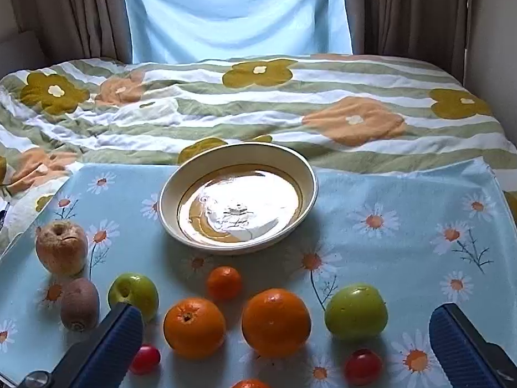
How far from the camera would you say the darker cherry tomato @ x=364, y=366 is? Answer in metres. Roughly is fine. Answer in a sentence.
Relative to the camera, the darker cherry tomato @ x=364, y=366 sits at a depth of 0.25 m.
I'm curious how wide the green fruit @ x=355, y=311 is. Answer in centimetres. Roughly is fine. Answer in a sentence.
To grasp the green fruit @ x=355, y=311, the gripper must open about 5 cm.
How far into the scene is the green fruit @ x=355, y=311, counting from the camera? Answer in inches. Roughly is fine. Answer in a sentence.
The camera sees the green fruit @ x=355, y=311 at a depth of 11 in.
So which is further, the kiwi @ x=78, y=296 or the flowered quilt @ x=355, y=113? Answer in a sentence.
Looking at the kiwi @ x=78, y=296 and the flowered quilt @ x=355, y=113, the one further back is the flowered quilt.
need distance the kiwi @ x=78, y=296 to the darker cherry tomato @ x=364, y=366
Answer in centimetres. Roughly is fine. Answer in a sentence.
The Euclidean distance from the kiwi @ x=78, y=296 to the darker cherry tomato @ x=364, y=366 measures 29 cm.
